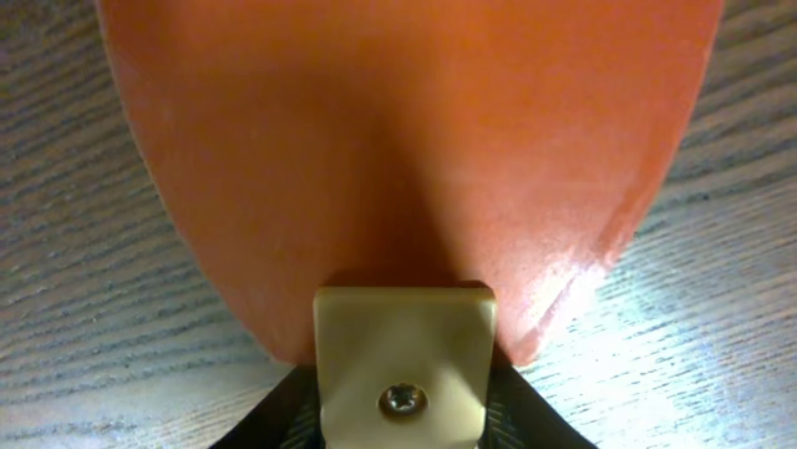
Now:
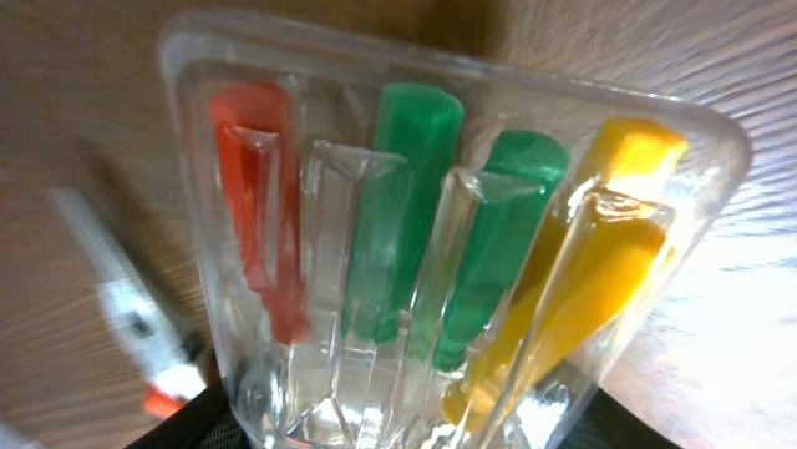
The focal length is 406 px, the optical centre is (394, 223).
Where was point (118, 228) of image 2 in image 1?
out of view
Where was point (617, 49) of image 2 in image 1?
out of view
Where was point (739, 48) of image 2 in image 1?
out of view
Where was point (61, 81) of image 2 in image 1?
out of view
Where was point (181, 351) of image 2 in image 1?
out of view
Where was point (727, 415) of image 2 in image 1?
out of view
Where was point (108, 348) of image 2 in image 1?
out of view
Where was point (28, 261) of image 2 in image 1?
out of view
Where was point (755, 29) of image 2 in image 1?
out of view
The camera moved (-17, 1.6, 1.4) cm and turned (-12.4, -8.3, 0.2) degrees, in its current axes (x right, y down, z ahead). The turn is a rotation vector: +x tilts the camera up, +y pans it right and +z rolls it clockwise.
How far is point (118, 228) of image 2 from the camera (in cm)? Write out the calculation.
Same point in image 1: out of view, so can't triangulate
Estimated depth ≈ 12.6 cm
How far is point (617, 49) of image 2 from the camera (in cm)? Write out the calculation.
Same point in image 1: out of view, so can't triangulate
Estimated depth ≈ 8.5 cm
